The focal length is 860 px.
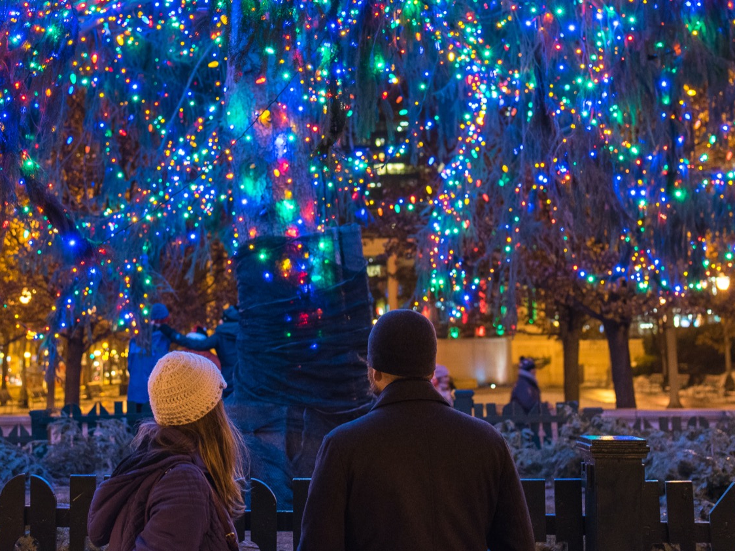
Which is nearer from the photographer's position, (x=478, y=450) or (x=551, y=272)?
(x=478, y=450)

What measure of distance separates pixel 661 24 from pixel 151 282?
5590 mm

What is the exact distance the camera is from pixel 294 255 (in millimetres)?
6839

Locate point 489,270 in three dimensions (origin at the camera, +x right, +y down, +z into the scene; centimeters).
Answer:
(240, -9, 1726)

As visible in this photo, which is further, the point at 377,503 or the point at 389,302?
the point at 389,302

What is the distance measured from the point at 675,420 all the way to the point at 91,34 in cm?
811

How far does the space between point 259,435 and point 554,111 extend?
3930 mm

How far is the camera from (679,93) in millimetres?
8938

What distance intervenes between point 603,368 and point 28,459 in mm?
37289

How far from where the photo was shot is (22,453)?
8.39m

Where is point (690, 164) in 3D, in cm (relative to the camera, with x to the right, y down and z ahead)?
(421, -145, 1162)

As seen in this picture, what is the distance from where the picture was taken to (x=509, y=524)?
2762mm

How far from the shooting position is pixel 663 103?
8.40 meters

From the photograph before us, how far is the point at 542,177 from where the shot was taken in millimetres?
9066

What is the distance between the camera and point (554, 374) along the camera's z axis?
42.7m

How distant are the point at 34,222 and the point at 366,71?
4224mm

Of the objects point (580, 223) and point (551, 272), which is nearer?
point (580, 223)

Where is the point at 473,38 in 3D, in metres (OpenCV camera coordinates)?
(1.02, -2.31, 8.47)

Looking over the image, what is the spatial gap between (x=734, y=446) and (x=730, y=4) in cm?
388

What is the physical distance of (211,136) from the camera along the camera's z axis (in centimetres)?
876

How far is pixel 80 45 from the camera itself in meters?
8.37

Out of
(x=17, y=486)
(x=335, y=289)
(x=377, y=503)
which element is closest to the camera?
(x=377, y=503)

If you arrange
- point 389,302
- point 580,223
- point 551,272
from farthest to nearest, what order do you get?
point 389,302
point 551,272
point 580,223
